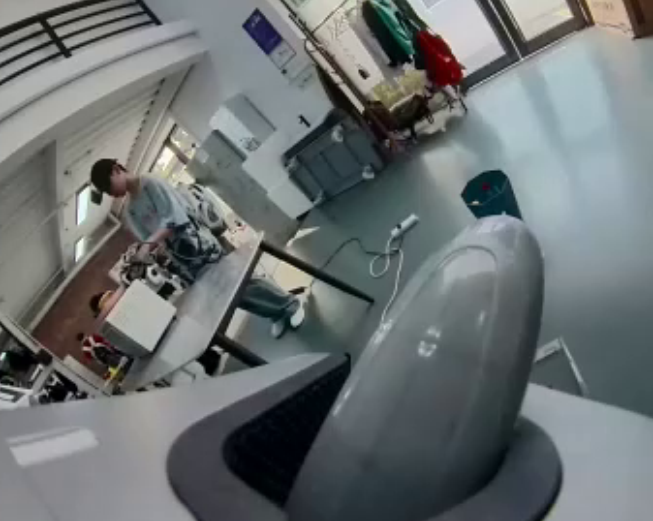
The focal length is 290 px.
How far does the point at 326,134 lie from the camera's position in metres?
2.872

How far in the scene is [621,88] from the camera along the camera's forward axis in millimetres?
1025

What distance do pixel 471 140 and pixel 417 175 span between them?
52.1cm

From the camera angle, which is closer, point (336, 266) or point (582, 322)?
point (582, 322)

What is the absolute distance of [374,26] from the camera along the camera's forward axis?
203.4 cm

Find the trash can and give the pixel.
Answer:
(489,192)

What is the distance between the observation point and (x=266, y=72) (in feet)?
9.756

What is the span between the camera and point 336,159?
3033 mm

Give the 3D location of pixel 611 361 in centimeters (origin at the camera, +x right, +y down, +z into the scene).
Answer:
(80.2, 33.2, 61.0)

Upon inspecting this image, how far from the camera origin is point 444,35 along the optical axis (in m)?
2.299

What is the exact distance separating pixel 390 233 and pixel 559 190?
1.104m

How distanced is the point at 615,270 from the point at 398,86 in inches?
96.43

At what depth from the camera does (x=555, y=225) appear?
39.90 inches

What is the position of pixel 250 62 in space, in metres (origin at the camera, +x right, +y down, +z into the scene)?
(-0.951, -2.239, 2.942)

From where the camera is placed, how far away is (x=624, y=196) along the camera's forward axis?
0.797 metres

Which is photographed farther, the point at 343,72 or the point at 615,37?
the point at 343,72

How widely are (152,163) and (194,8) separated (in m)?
3.197

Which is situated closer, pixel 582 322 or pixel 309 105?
pixel 582 322
